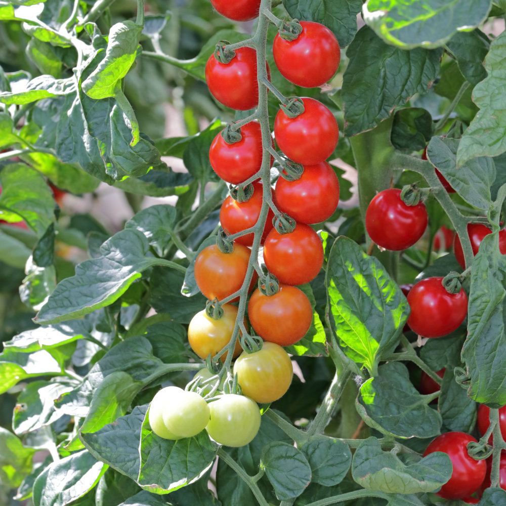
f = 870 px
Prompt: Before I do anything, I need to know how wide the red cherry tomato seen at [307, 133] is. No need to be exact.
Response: 1 in.

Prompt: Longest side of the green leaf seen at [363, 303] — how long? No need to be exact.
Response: 3 in.

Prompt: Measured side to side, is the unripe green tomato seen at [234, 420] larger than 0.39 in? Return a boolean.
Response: True

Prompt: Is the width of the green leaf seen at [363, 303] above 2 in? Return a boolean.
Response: False

